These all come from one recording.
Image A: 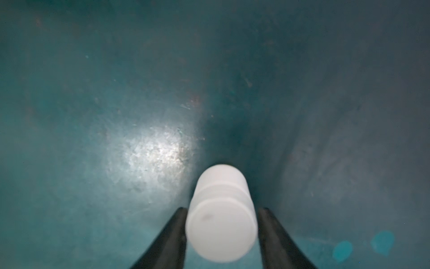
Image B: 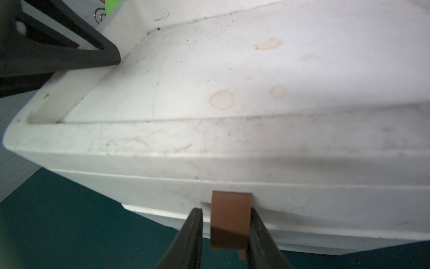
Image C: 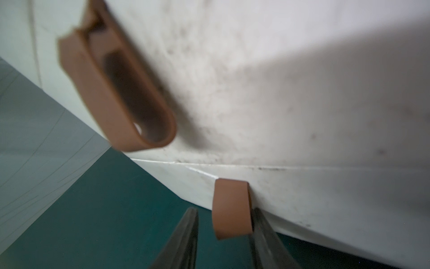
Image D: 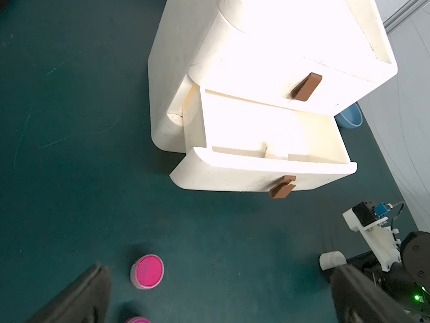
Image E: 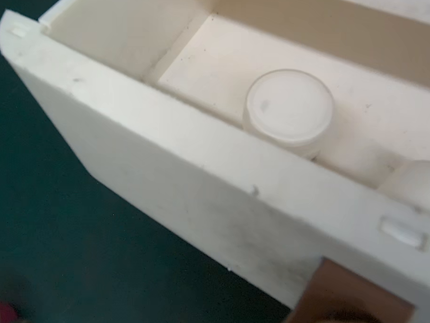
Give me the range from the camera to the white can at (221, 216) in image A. 6.8 cm
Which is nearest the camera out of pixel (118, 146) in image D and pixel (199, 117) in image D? pixel (199, 117) in image D
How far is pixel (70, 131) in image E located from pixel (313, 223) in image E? 9.4 cm
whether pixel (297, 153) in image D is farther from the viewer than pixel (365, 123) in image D nope
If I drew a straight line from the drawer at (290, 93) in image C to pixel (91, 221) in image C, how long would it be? 33.7 cm
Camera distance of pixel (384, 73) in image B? 7.7 cm
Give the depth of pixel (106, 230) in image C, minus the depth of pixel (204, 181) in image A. 12.9 cm
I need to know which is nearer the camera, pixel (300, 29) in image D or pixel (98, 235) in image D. pixel (300, 29) in image D
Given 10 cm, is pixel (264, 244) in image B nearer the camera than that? yep
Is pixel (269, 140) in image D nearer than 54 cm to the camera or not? yep
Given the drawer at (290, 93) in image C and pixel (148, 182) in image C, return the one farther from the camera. pixel (148, 182) in image C
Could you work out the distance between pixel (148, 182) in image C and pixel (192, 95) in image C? 24.3 cm
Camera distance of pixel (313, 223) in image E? 7.6 cm
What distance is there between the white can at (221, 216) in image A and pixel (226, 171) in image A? 2.6 cm
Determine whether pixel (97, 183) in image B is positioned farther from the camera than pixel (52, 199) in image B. nope
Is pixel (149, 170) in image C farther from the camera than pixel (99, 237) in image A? yep
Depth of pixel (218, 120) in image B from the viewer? 6.5 cm
